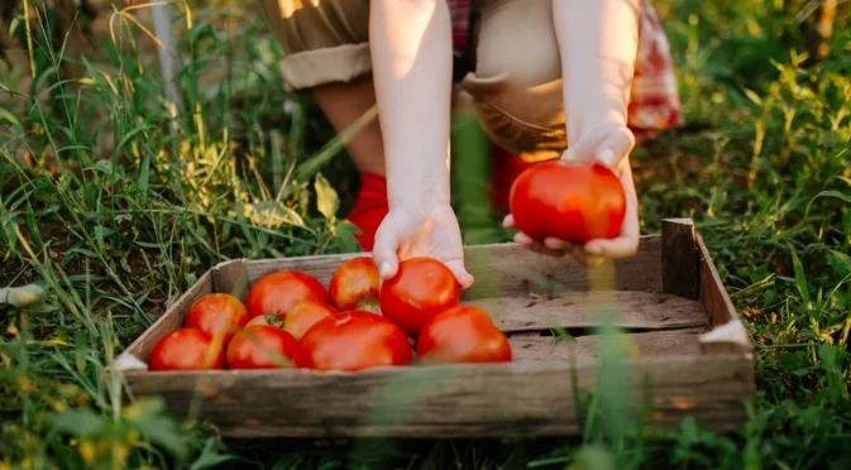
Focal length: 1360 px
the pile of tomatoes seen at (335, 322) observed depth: 1121 millimetres
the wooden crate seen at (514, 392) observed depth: 1039 millimetres
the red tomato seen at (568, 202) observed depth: 1107 millimetres
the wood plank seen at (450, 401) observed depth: 1045 millimetres
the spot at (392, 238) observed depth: 1210 millimetres
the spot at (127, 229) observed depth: 1424 millimetres
